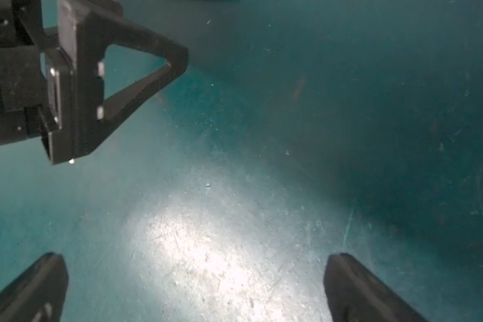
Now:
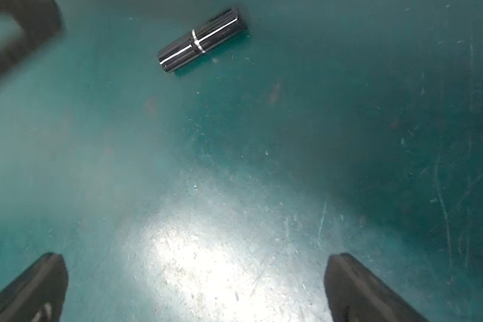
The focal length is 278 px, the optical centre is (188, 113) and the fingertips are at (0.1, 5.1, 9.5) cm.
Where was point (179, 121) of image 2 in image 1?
[190, 115]
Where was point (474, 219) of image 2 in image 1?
out of view
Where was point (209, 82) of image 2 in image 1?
[224, 74]
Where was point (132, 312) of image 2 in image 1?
[138, 312]
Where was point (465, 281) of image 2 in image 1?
out of view
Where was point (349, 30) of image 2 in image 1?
[384, 23]
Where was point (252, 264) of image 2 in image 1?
[269, 270]
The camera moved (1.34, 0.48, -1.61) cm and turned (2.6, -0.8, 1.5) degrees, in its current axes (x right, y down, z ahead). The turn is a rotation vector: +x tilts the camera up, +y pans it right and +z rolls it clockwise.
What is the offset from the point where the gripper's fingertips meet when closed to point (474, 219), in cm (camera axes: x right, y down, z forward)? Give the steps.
In image 1: out of view, so can't triangulate
Depth by eye ≈ 14.3 cm
Right of the camera ≈ 14.8 cm
Down from the camera ≈ 5.2 cm
Offset = (right, down, depth) - fingertips = (14.8, 5.2, 14.3) - (0.1, 5.1, 9.5) = (14.7, 0.1, 4.8) cm
Would the fingertips close on that exact spot? no
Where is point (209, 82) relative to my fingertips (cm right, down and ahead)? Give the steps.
In image 1: (224, 74)
Lens distortion: small
With the camera's turn undone = (224, 74) rotated by (-2.6, 0.8, -1.5) degrees = (227, 86)
Parallax in x = 227 - 209 = 18 px
Pixels from centre = 227 - 188 = 39 px
Depth = (focal length * move right - pixels from centre * move ahead) / parallax = (278 * 1.34 - 39 * (-1.61)) / 18 = (372.52 - (-62.79)) / 18 = 435.31 / 18 = 24.2 cm
Right of the camera ≈ 1.8 cm
Down from the camera ≈ -2.5 cm
Offset = (right, down, depth) - fingertips = (1.8, -2.5, 24.2) - (0.1, 5.1, 9.5) = (1.7, -7.6, 14.7) cm
Would the fingertips close on that exact spot? no
